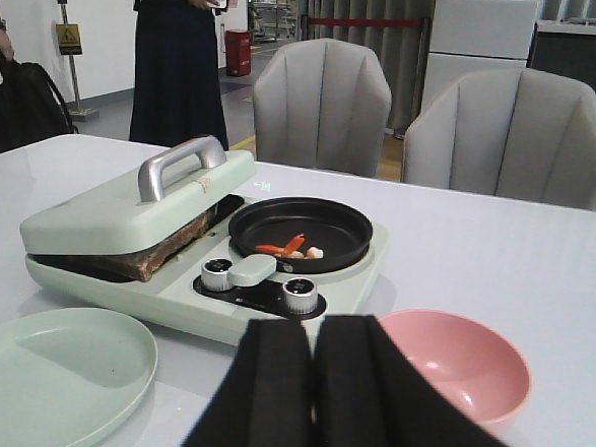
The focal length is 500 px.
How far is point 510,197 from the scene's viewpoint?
4.192 feet

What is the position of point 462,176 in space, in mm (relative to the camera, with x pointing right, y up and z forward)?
(432, 124, 1311)

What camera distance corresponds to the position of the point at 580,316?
561mm

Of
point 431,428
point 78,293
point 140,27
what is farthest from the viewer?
point 140,27

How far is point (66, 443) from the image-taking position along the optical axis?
0.38 meters

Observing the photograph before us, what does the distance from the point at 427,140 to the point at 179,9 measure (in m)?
1.44

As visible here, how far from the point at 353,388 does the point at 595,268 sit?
0.69 metres

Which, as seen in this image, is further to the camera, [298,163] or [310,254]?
[298,163]

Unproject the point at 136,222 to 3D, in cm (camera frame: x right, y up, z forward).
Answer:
(-14.6, 0.1, 45.6)

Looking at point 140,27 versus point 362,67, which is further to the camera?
point 140,27

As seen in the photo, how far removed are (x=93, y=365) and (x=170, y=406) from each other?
3.55 inches

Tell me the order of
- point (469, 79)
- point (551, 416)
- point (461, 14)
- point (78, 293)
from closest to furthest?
1. point (551, 416)
2. point (78, 293)
3. point (469, 79)
4. point (461, 14)

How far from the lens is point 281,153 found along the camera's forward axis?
184.1cm

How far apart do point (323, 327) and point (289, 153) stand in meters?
1.78

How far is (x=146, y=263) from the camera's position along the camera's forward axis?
48.1 cm

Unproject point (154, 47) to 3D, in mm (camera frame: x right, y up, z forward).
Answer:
(-642, 790, 2251)

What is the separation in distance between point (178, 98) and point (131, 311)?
200.2 centimetres

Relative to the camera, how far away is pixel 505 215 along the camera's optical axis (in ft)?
2.64

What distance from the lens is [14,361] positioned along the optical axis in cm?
46.1

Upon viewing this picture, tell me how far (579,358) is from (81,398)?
0.46 m

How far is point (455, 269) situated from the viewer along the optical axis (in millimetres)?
645

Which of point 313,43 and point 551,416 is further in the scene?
point 313,43

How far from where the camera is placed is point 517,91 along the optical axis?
1.26 metres
